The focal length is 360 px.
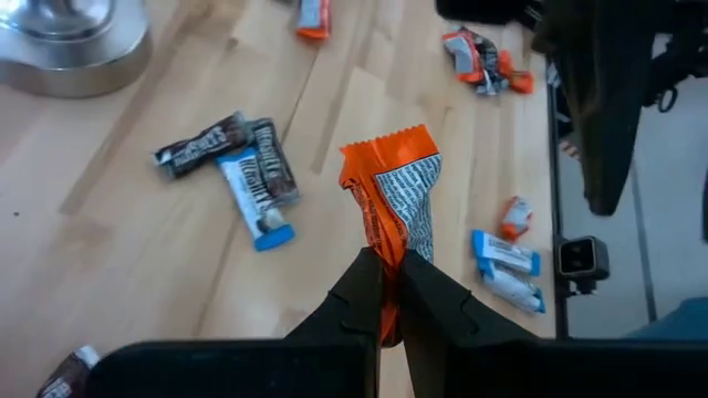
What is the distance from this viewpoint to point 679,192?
2.343 meters

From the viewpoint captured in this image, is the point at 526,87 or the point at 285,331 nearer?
the point at 285,331

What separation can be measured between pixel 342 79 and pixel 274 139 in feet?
0.408

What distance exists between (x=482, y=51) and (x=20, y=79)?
20.16 inches

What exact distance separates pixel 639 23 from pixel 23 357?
1.146 feet

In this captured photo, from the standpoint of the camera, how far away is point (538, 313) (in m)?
0.410

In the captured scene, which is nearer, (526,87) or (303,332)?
(303,332)

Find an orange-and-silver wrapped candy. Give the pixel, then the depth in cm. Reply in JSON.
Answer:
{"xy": [397, 205], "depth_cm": 10.4}

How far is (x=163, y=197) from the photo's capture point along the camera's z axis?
0.286m

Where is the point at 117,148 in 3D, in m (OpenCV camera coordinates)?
(-0.191, -0.043, 0.284)

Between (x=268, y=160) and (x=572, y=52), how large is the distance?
246 millimetres

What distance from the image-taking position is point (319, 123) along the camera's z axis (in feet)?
1.223

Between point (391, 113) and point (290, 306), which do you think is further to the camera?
point (391, 113)

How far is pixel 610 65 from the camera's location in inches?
4.44

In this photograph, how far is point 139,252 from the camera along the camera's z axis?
0.873 feet

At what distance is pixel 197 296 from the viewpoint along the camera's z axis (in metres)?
0.273

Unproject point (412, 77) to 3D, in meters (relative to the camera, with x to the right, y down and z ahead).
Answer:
(0.070, -0.159, 0.455)

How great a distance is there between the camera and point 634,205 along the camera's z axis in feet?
6.981

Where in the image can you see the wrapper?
(387, 281)
